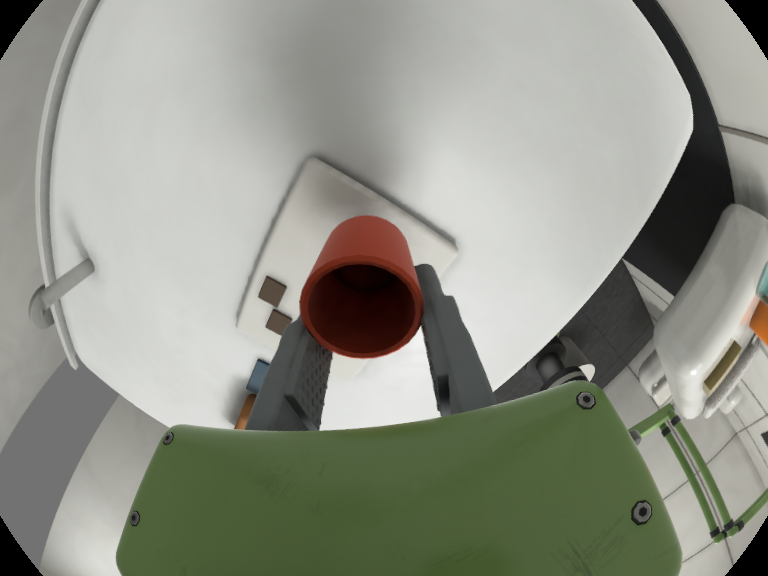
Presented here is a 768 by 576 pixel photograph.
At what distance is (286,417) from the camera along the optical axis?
7.0 centimetres

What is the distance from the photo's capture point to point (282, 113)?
139 millimetres

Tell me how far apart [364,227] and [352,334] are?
1.76 inches

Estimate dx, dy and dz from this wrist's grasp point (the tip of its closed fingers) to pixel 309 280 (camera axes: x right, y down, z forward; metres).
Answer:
(-0.019, 0.001, -0.061)

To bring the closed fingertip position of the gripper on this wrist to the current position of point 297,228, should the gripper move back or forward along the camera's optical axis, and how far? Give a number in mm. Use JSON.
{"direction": "forward", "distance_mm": 22}

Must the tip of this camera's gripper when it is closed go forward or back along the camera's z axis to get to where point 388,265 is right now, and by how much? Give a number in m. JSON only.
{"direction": "back", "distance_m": 0.063}

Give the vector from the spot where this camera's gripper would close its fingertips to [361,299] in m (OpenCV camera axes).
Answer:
(-0.006, 0.009, -0.010)

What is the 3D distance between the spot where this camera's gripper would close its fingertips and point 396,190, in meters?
0.065

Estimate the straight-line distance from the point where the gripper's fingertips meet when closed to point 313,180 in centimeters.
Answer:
7.4

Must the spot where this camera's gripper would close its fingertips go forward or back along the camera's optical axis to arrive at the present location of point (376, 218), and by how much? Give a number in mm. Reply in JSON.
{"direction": "back", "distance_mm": 24}

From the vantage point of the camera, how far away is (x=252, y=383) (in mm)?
254

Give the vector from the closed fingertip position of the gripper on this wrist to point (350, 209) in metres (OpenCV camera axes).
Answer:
(-0.016, -0.046, 0.017)

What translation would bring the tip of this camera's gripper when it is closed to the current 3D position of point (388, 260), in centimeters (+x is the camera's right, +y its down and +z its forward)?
(0.7, -0.6, -6.3)

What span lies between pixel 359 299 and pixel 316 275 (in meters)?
0.053

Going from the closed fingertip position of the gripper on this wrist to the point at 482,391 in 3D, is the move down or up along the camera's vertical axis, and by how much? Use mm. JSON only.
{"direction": "down", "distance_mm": 28}

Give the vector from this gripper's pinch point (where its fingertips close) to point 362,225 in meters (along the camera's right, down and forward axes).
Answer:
(-0.003, -0.023, -0.036)

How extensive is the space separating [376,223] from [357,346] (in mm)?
53

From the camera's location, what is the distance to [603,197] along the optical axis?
163 mm

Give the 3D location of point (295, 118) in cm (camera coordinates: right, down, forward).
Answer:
(-5.6, -10.8, 14.1)

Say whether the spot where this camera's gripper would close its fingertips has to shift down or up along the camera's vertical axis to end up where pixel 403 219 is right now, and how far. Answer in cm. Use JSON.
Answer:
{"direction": "up", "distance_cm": 4.1}
